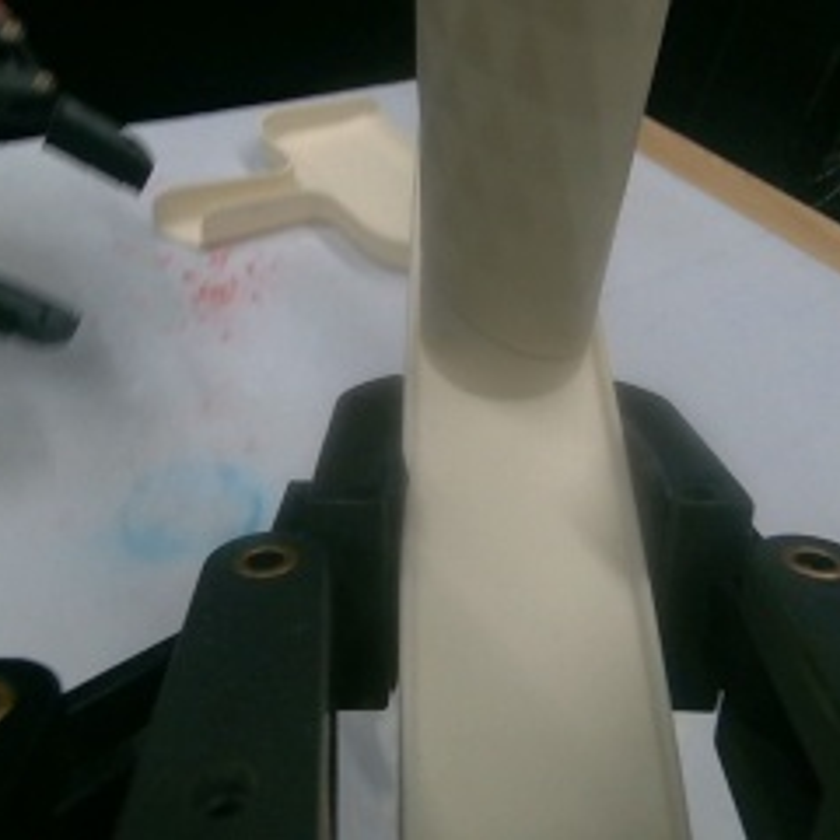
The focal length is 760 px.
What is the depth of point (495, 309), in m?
0.094
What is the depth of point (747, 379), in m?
0.362
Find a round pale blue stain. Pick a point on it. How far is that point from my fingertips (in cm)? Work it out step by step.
Where the fingertips would meet: at (495, 478), depth ≈ 11.2 cm
Round pale blue stain: at (194, 505), depth ≈ 27.1 cm
Forward = object depth − fingertip depth = 27.1 − 11.2 = 15.9 cm
Right of the fingertips ≈ -9.5 cm
Down from the fingertips ≈ 2.2 cm
Distance = √(forward² + right² + down²) = √(15.9² + (-9.5)² + 2.2²) = 18.7 cm
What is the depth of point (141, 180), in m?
0.311
